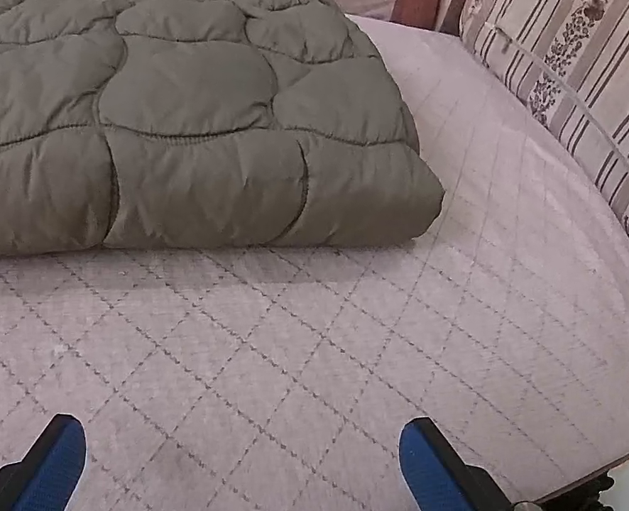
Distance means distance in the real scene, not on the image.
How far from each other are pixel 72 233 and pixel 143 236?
0.039m

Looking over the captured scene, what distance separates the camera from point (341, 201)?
0.805 feet

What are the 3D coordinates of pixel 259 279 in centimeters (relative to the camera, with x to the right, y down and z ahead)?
(-3.3, 1.4, 26.2)

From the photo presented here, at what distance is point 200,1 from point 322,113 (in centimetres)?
17.5

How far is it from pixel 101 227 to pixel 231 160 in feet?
0.246

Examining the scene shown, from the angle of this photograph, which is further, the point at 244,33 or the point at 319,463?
the point at 244,33

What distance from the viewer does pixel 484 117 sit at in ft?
1.744

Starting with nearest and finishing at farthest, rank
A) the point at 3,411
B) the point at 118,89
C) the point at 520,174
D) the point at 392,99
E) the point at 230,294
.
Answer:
the point at 3,411, the point at 118,89, the point at 230,294, the point at 392,99, the point at 520,174

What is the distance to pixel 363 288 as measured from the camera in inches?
11.07

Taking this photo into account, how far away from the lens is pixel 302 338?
246 mm

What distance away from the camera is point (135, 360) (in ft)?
0.676

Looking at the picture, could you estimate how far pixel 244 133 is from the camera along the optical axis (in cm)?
22.2

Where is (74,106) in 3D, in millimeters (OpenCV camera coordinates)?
(-120, -81, 191)

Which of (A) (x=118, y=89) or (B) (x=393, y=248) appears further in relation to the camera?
(B) (x=393, y=248)

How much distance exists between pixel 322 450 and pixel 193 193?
5.85 inches

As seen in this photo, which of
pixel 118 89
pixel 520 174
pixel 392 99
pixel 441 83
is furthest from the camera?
pixel 441 83

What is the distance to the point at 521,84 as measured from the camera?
0.632 metres

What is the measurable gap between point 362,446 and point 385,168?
160 mm

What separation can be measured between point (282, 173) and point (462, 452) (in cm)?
19.3

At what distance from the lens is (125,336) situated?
0.212 metres

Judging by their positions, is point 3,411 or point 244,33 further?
point 244,33

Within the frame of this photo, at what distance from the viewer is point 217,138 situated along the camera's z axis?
8.43 inches

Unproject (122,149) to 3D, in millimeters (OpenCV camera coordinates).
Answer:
(-92, -54, 194)
